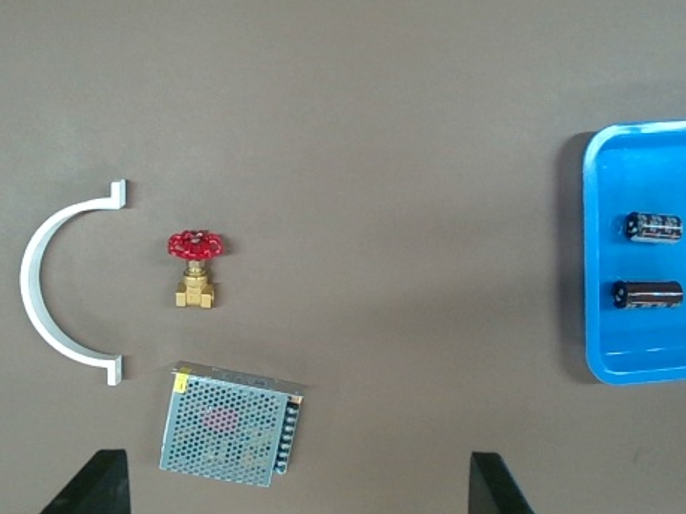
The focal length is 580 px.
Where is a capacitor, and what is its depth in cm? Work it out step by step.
Position in the image: (647, 293)
Edge pixels: (612, 295), (682, 295)
Apparent span = 682 − 612 = 70 px
Physical span ≈ 6.8 cm
Distance = focal length × physical span ÷ apparent span = 580 × 6.8 ÷ 70 = 56.3 cm
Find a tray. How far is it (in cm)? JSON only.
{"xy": [597, 259], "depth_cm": 57.2}
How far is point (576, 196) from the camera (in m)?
0.597
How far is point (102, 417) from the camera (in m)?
0.589
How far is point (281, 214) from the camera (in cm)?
57.8
